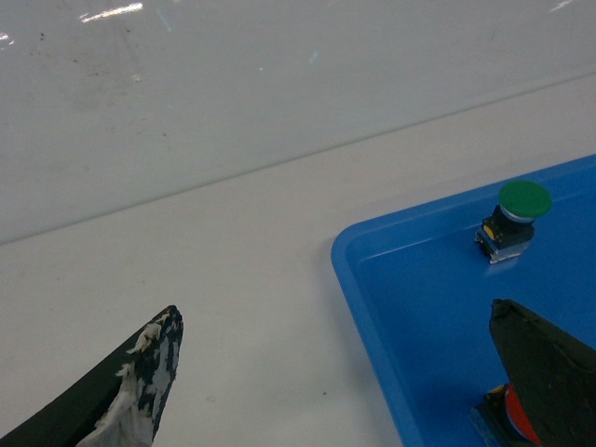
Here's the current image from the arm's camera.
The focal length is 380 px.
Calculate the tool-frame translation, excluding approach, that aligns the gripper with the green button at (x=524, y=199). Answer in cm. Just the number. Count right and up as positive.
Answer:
(+16.2, -5.6)
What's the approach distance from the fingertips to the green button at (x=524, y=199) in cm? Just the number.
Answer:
19.2
